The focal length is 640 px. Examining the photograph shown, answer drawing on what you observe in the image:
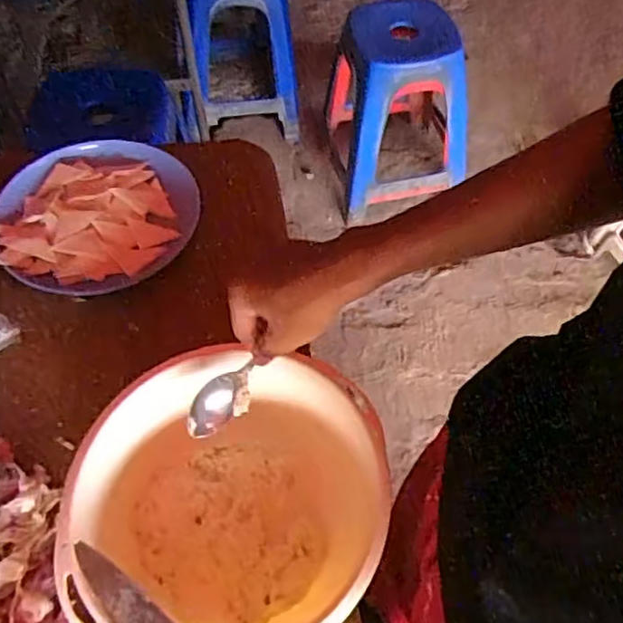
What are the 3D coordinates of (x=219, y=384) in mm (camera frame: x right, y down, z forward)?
(-72, 56, 532)

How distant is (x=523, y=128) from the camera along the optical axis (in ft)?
6.689

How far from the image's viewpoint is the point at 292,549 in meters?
0.589

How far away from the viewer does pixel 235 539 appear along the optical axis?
1.929 ft

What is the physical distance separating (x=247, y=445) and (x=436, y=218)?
32.2 cm

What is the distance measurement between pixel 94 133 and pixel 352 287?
1511mm

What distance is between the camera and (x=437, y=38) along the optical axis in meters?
1.407

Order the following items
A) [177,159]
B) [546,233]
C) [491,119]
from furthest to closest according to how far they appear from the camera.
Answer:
[491,119] > [177,159] > [546,233]

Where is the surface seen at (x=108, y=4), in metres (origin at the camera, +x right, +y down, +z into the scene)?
(-0.469, -0.709, 1.443)

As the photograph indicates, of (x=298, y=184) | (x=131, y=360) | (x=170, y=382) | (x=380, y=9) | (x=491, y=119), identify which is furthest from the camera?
(x=491, y=119)

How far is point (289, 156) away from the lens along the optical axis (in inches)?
70.97

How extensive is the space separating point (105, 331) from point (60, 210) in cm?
15.8

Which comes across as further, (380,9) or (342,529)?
(380,9)

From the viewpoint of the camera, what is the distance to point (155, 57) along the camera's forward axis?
1.601 m

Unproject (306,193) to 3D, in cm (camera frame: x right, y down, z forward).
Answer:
(-1.1, -32.5, 172.3)

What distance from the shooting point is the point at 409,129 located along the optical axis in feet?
5.976

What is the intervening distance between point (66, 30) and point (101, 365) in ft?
3.782

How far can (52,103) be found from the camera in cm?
163.3

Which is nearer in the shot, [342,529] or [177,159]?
[342,529]

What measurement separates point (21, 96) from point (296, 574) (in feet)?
4.781

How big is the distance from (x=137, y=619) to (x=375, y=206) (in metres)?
1.397

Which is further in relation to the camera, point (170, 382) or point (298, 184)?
point (298, 184)

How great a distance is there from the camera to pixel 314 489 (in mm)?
614
